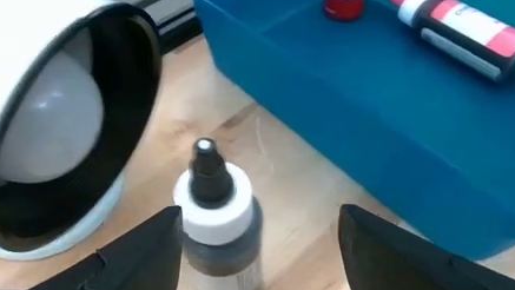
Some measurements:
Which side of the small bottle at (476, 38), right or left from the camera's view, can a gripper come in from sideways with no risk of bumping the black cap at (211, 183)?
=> right
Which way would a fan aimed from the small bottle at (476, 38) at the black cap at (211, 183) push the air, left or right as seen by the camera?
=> left
